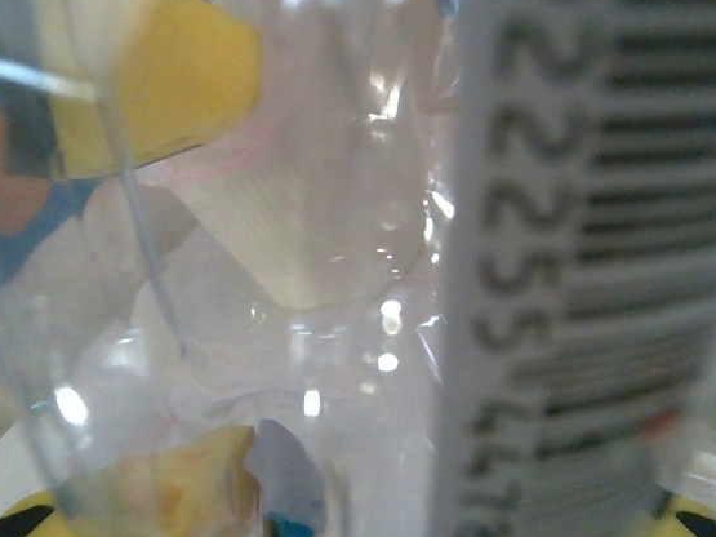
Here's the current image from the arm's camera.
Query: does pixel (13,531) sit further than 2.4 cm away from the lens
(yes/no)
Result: Yes
